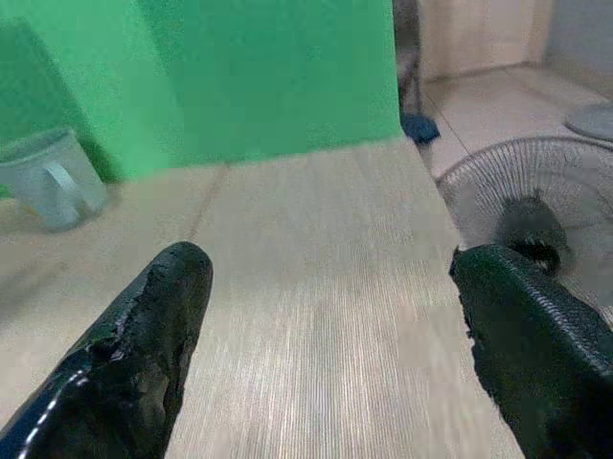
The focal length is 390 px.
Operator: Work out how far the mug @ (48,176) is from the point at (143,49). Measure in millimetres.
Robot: 160
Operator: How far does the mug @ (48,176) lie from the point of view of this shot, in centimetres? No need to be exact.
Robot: 39
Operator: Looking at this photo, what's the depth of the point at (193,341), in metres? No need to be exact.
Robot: 0.09
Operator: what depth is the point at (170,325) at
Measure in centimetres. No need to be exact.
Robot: 7
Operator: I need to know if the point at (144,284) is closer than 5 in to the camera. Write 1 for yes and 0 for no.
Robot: 1
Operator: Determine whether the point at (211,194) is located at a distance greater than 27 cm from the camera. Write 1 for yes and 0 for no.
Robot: 1
